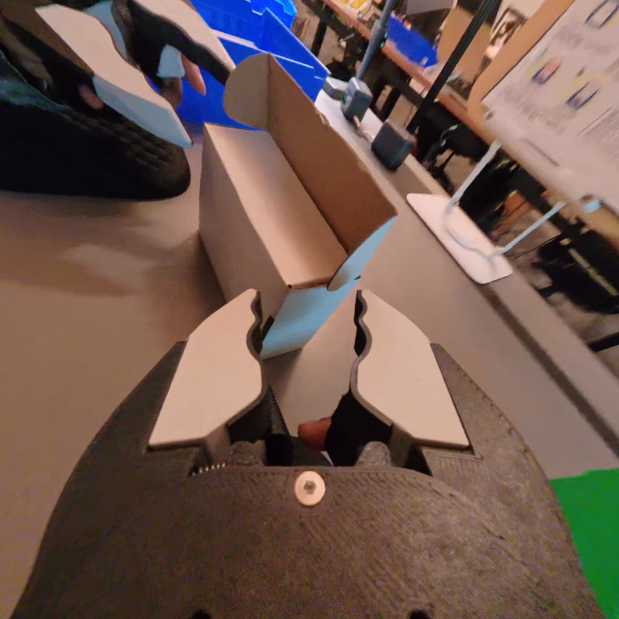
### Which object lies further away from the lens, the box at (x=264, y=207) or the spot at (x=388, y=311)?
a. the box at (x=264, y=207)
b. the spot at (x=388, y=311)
a. the box at (x=264, y=207)

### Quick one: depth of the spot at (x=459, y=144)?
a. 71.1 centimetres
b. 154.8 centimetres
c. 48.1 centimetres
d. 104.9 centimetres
b. 154.8 centimetres

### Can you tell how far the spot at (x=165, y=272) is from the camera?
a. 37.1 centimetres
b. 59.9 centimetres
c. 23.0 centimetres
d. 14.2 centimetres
c. 23.0 centimetres

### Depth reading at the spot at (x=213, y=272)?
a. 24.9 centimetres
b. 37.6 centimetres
a. 24.9 centimetres

